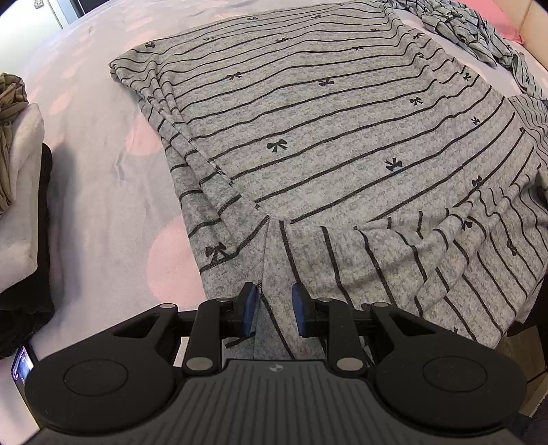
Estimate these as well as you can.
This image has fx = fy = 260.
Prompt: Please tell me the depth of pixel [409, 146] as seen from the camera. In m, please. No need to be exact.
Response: The camera is 0.21 m from pixel [409, 146].

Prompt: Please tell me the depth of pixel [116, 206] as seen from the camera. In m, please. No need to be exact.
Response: The camera is 0.20 m from pixel [116, 206].

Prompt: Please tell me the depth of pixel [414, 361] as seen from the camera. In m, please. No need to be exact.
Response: The camera is 0.06 m from pixel [414, 361].

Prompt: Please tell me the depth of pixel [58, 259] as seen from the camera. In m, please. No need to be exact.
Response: The camera is 0.19 m from pixel [58, 259].

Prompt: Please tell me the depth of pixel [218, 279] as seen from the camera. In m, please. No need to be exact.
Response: The camera is 0.17 m from pixel [218, 279].

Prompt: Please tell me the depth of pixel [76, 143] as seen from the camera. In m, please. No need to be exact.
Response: The camera is 0.24 m from pixel [76, 143].

